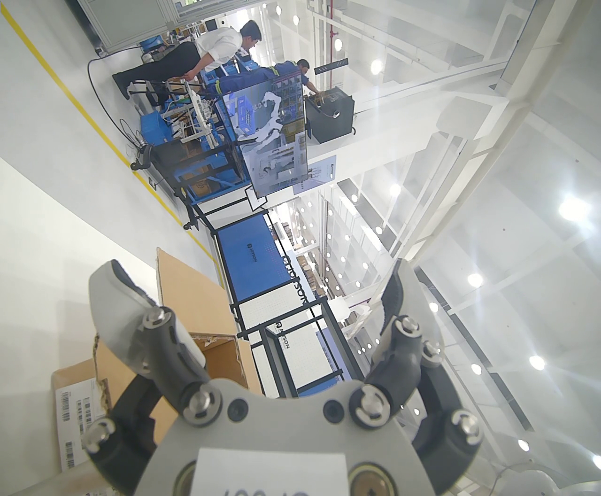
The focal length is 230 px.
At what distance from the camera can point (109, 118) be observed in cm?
199.2

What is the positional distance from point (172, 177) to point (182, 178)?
0.832 ft

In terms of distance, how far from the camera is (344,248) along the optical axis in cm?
734.7

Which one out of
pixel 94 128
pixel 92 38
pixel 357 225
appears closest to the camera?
pixel 94 128

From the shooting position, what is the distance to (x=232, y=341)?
0.555 metres

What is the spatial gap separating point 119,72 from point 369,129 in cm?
363.8

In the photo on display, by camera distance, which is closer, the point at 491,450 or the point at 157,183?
the point at 157,183

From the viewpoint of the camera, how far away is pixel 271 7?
642.5 centimetres

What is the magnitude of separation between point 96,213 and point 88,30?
92.75 inches

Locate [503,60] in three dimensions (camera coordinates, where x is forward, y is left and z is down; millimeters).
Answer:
(4199, -4597, -4079)

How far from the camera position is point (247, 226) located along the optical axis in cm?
415.5

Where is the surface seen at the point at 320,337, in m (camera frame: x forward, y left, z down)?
(3.232, -0.487, 1.225)

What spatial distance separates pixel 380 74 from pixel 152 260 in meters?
8.614

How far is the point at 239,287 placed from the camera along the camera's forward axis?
3622 mm

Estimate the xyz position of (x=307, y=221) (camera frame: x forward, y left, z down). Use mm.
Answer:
(6900, -615, -922)

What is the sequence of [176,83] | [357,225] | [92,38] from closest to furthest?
[92,38]
[176,83]
[357,225]

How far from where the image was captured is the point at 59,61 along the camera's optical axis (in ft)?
4.762

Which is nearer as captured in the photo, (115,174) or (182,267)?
(182,267)

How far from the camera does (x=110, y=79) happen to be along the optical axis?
2.258 meters

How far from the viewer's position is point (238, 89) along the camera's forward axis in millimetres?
2167

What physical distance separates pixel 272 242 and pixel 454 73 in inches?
196.40

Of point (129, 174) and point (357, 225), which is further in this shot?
point (357, 225)

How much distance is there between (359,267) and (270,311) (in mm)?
4904
